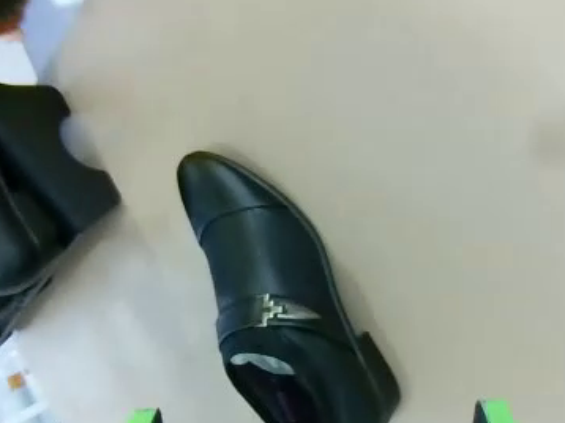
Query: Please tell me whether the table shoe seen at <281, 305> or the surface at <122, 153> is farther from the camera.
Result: the surface at <122, 153>
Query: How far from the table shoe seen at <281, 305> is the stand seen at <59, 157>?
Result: 30.9 centimeters
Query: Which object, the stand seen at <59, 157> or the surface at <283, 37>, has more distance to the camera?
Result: the stand seen at <59, 157>
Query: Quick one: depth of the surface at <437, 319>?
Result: 40.5 centimeters
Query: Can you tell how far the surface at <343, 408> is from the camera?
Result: 38.7 centimeters
